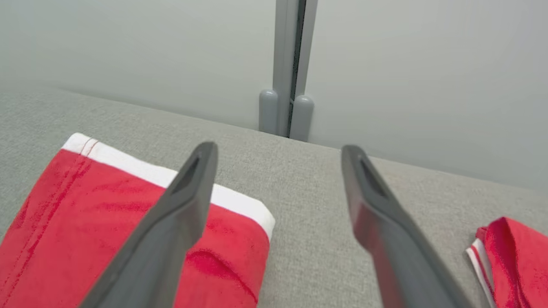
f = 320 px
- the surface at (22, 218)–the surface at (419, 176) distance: 13in
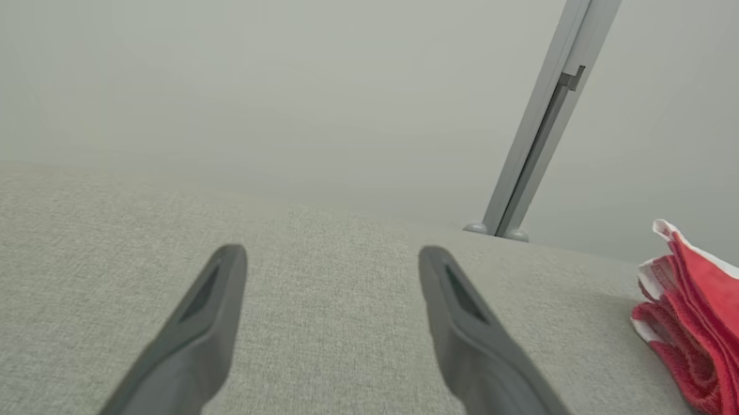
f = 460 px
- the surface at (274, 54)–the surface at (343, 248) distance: 16in
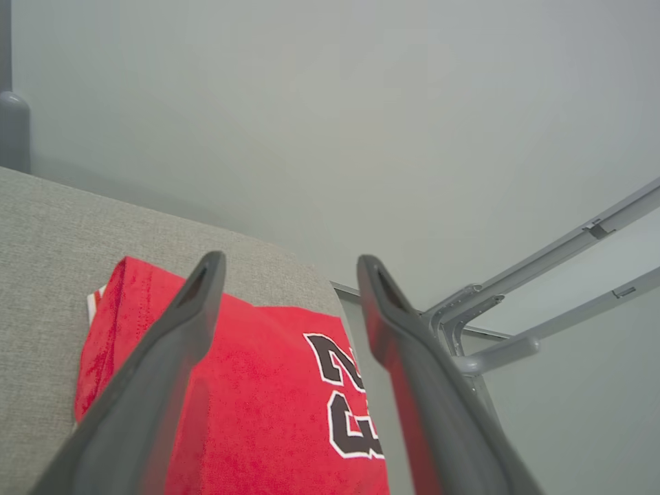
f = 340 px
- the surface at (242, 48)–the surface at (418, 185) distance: 15in
